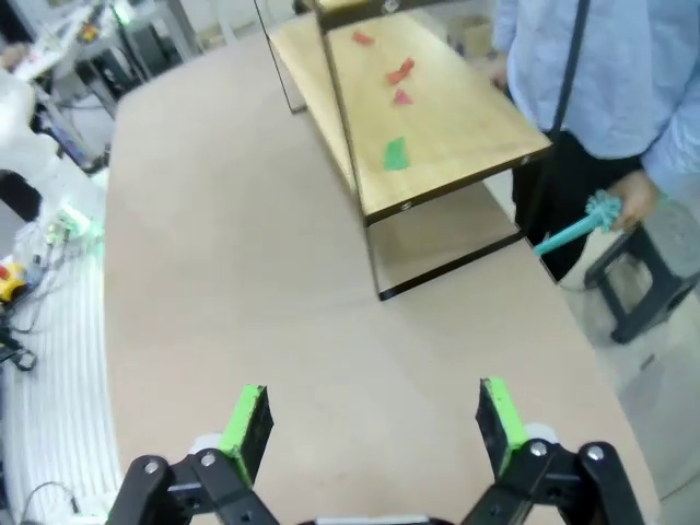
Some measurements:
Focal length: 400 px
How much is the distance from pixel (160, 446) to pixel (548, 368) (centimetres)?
47.4 centimetres or so.
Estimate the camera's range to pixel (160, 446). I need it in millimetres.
450 millimetres or so.
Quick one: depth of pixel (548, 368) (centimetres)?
36.7 centimetres.
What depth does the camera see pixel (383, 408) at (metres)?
That's 0.401 metres.
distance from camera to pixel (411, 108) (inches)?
Around 14.5 inches.
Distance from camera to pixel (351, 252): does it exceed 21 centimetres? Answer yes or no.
Yes
